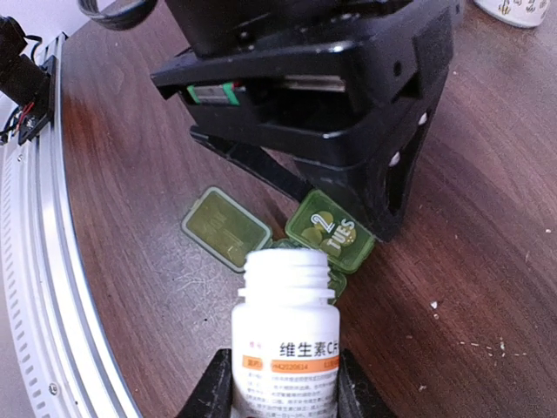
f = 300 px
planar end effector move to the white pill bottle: left 0.1 cm / up 2.8 cm
